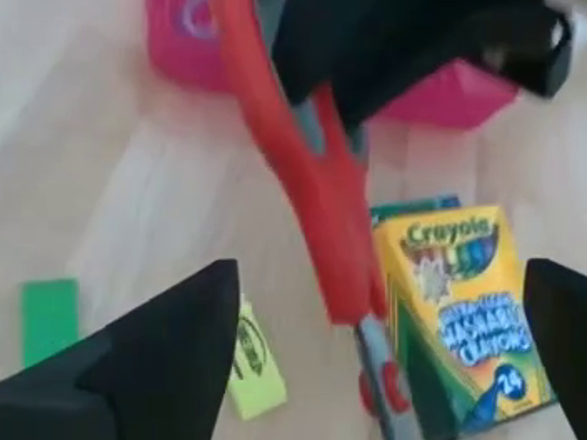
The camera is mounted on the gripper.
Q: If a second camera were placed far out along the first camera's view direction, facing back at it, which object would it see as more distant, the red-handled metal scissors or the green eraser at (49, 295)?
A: the red-handled metal scissors
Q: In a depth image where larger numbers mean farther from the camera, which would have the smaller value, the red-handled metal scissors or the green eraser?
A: the red-handled metal scissors
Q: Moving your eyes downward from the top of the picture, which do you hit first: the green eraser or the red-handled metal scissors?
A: the red-handled metal scissors
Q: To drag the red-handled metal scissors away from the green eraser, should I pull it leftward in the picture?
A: no
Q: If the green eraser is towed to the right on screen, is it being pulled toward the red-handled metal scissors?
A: yes
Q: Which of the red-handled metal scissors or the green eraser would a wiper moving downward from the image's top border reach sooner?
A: the red-handled metal scissors
